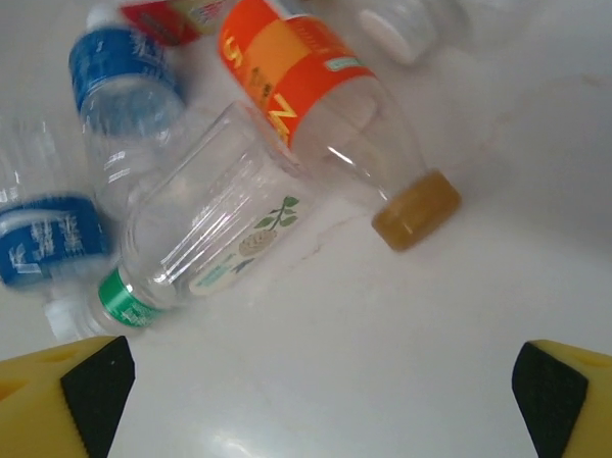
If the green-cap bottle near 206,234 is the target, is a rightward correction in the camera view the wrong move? Yes.
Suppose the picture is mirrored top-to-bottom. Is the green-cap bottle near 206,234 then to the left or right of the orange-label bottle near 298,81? Left.
